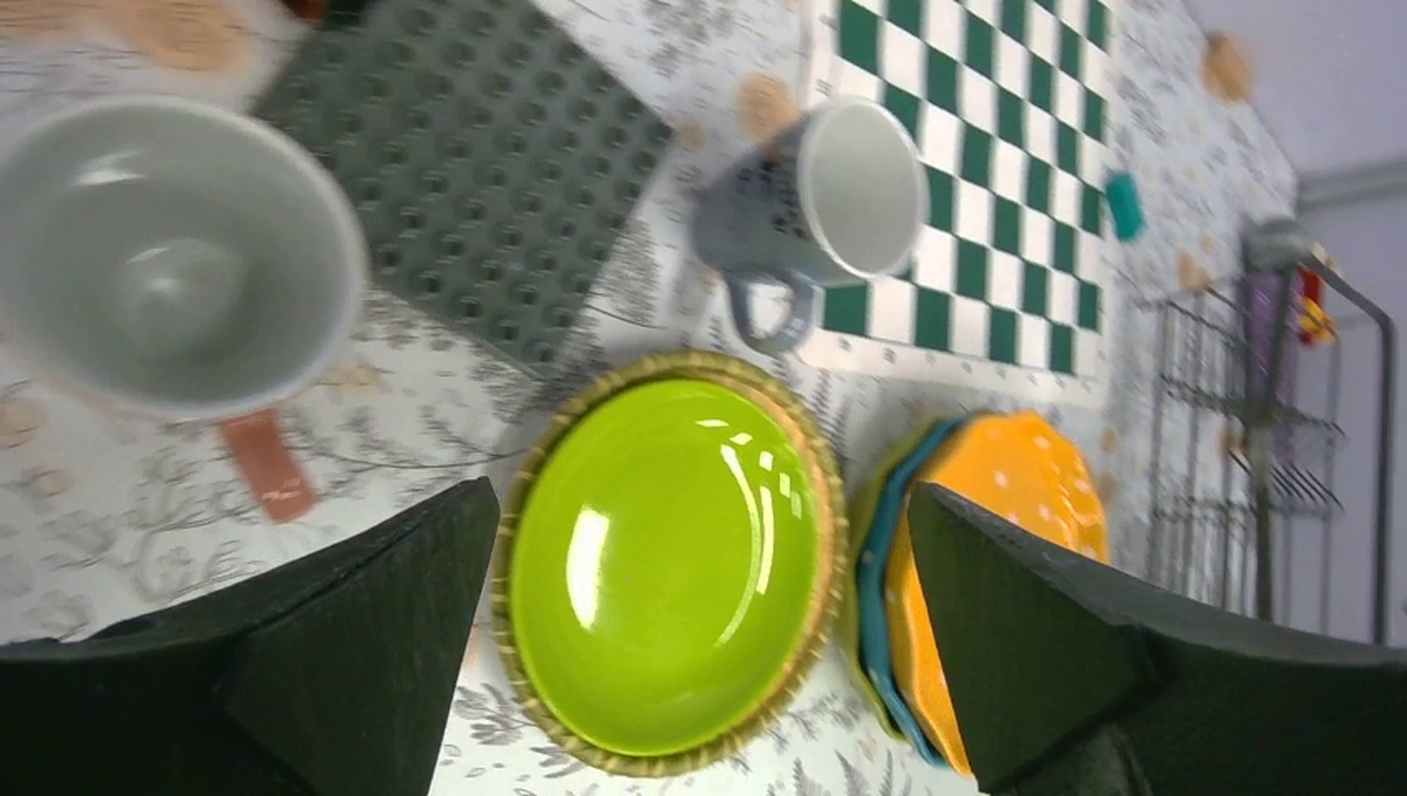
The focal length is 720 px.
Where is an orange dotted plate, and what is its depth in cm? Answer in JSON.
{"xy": [1012, 465], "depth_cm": 40.4}
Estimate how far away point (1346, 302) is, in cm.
74.1
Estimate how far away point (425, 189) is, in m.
0.250
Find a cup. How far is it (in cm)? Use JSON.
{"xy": [808, 223], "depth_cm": 25.4}
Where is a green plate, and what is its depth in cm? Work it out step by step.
Pixel: (661, 576)
Edge pixels: (626, 754), (701, 380)
Apparent size = √((701 − 626)² + (754 − 380)²) = 381 px
Real size ≈ 15.0 cm
Depth = focal length × real size / apparent size = 720 × 15.0 / 381 = 28.3 cm
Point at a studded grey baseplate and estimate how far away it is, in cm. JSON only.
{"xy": [485, 141], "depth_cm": 26.3}
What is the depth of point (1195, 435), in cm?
65.0
